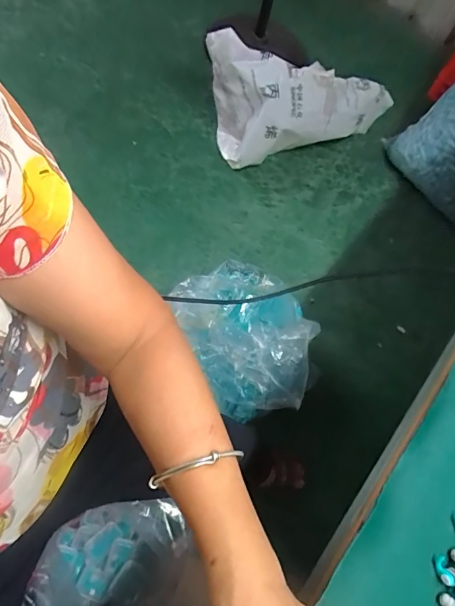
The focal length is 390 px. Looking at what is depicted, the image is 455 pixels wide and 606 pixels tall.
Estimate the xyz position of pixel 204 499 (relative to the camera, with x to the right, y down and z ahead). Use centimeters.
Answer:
(-1.5, 12.6, 25.1)

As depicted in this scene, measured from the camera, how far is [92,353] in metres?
0.298

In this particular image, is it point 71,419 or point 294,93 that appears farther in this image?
point 294,93

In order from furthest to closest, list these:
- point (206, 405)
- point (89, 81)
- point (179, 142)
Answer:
1. point (89, 81)
2. point (179, 142)
3. point (206, 405)

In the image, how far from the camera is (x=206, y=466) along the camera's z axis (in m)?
0.261

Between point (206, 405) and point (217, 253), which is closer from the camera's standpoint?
point (206, 405)

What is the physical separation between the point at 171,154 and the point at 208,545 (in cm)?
128.7

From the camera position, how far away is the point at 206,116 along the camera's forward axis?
56.07 inches

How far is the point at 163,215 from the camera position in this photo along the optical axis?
1.250m

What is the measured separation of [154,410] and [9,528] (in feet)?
0.649

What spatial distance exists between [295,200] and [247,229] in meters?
0.214

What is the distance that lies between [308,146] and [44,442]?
4.145 feet

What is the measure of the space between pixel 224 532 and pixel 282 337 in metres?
0.518

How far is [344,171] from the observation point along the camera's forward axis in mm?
1343

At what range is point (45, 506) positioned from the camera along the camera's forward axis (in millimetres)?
387

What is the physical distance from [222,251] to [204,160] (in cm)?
34.8

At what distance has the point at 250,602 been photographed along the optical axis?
0.229 m

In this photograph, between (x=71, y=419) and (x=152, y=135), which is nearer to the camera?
(x=71, y=419)

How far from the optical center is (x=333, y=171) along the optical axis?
1333 millimetres

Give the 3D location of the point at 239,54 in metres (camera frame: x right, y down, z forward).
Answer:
(0.034, -0.723, 1.138)

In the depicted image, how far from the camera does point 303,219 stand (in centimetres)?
131.2

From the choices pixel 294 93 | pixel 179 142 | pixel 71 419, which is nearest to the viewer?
pixel 71 419

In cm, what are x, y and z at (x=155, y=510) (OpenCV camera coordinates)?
(-10.8, 31.1, 58.6)
